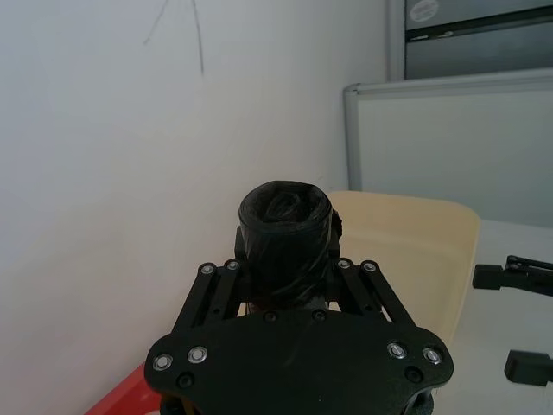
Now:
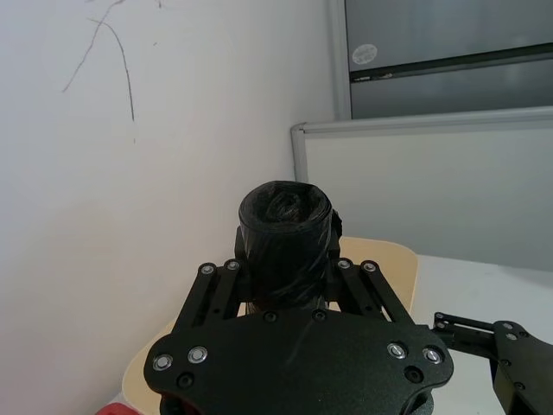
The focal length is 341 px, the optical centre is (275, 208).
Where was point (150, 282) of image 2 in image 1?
[214, 233]
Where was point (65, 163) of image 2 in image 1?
[146, 115]
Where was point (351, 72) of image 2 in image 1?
[407, 30]
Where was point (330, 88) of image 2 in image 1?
[383, 48]
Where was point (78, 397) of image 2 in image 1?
[155, 330]
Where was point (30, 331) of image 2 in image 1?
[118, 268]
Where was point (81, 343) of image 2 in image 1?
[157, 284]
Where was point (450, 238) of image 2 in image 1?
[508, 203]
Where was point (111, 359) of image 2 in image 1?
[181, 301]
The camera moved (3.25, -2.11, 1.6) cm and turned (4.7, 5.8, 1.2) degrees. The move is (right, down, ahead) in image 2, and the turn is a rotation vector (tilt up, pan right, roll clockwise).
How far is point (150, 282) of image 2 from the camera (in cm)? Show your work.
Match in image 1: (214, 233)
Lens distortion: small
Without the rotation = (214, 233) rotated by (-4.7, -5.8, -1.2) degrees = (178, 264)
Shift in x = 178 - 150 = 28 px
Pixels from centre = 178 - 275 = -97 px
Depth = (focal length * move right - pixels from centre * move ahead) / shift = (341 * 3.25 - (-97) * 1.6) / 28 = (1108.25 - (-155.2)) / 28 = 1263.45 / 28 = 45.1 cm
